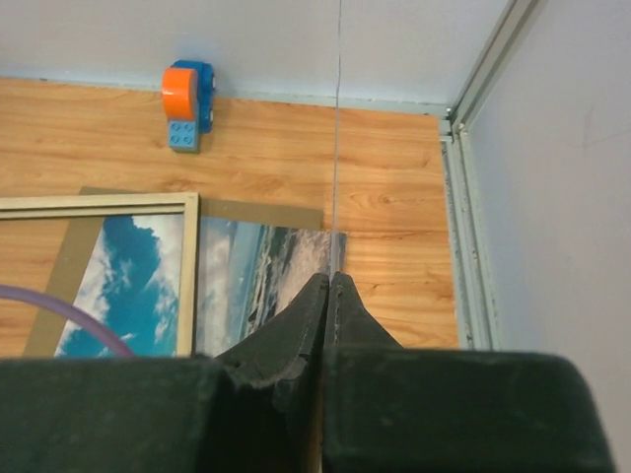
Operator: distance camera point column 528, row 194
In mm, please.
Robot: The depth is 484mm.
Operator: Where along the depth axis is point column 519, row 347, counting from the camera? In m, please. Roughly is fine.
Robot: Point column 519, row 347 sits about 0.49m away.
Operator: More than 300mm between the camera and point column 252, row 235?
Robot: yes
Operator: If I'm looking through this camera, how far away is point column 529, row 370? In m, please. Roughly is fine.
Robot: Looks like 0.03m.
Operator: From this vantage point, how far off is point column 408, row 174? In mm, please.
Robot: Approximately 591mm.
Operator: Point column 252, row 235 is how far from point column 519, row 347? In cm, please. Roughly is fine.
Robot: 35cm
